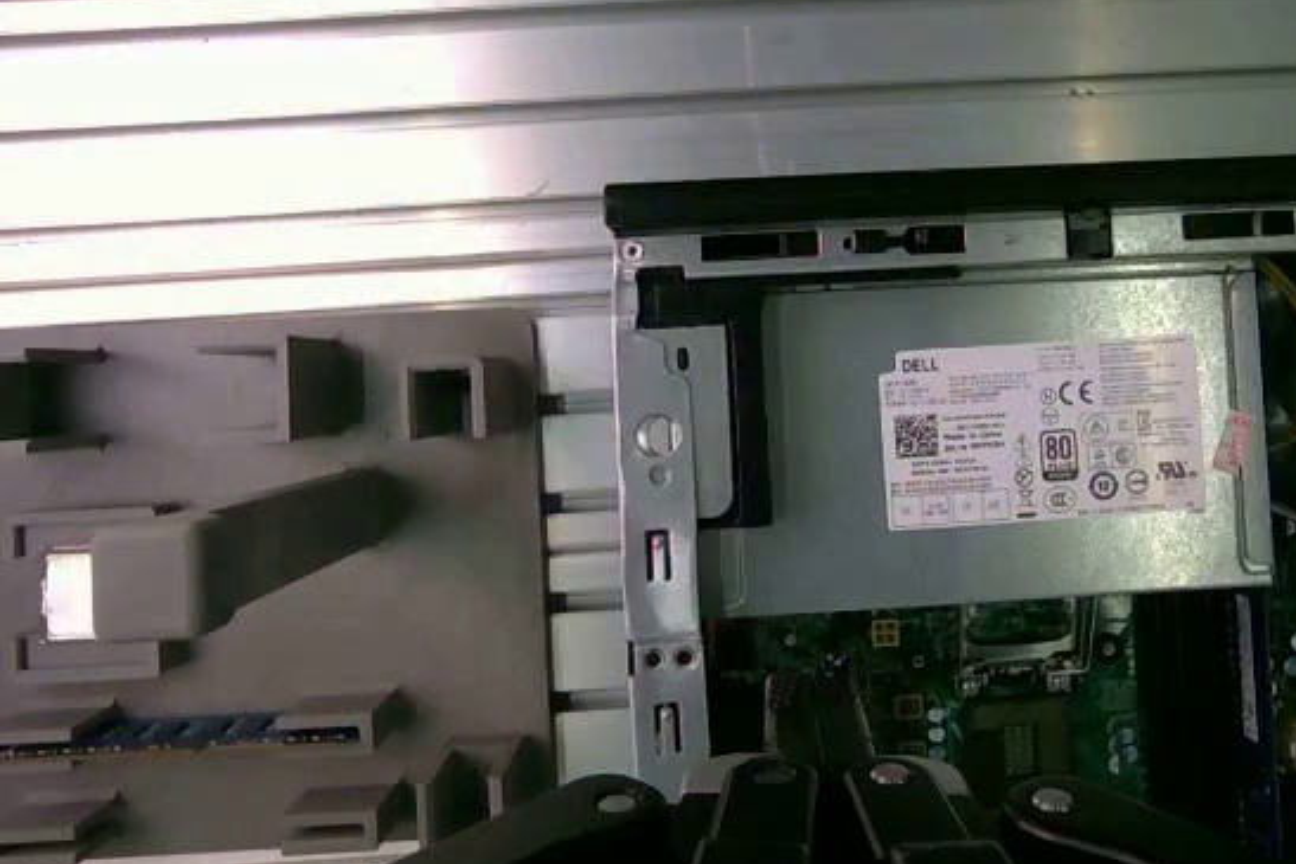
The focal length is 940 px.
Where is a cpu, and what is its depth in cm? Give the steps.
Location: (72, 595)
Endpoints: (64, 549), (69, 639)
Size in the image = √((69 − 64)² + (639 − 549)²) = 90 px
Real size ≈ 3.4 cm
Depth = focal length × real size / size in the image = 940 × 3.4 / 90 = 35.5 cm
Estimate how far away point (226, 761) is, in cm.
36.5
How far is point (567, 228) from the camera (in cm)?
38.3
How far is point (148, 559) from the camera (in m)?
0.230
